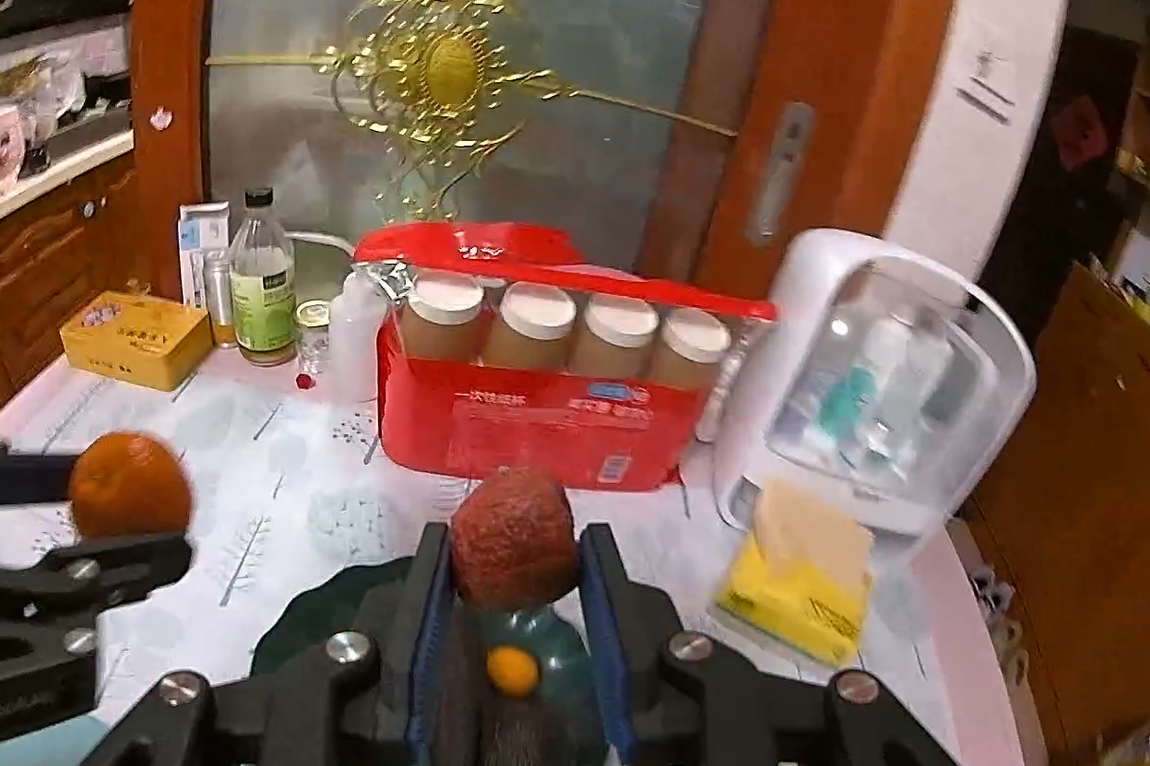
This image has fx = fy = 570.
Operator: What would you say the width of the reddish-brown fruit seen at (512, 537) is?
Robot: 1.0 in
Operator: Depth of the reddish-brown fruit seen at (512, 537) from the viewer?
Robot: 4.2 in
